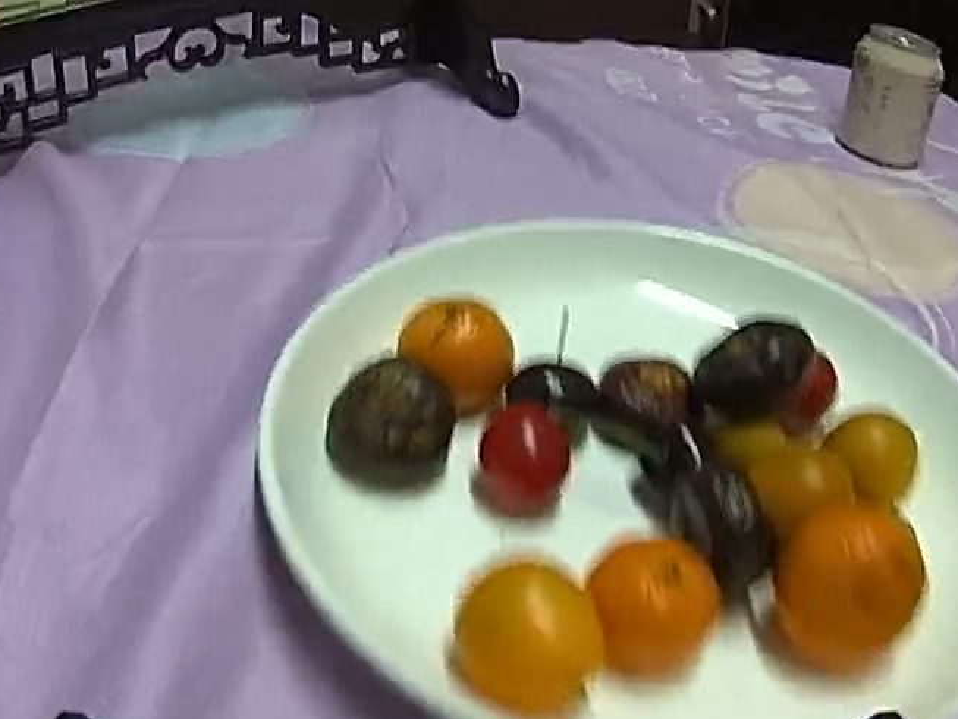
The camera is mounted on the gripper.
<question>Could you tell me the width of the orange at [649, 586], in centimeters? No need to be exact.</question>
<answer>Approx. 3 centimeters.</answer>
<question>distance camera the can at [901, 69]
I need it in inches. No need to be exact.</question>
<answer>Approx. 20 inches.</answer>
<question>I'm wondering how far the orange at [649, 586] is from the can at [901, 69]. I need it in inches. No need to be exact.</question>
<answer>Approx. 19 inches.</answer>
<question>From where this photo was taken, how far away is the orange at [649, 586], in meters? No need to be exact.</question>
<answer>Approx. 0.23 meters.</answer>
